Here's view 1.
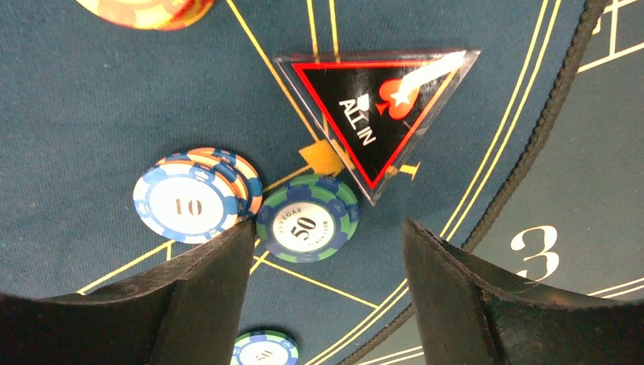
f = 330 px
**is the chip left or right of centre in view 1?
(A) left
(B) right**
(A) left

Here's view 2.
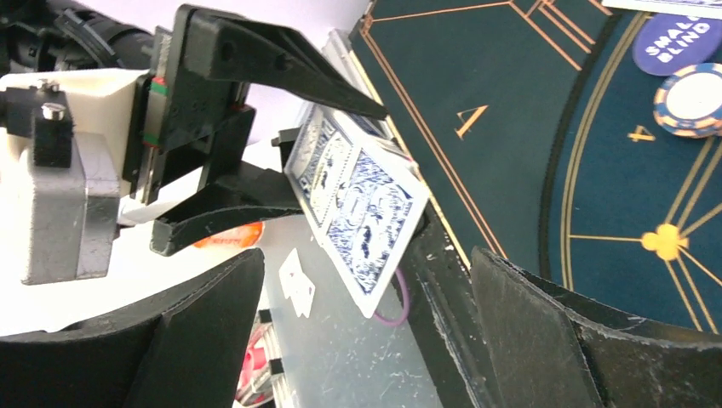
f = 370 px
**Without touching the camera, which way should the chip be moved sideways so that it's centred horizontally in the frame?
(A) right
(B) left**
(B) left

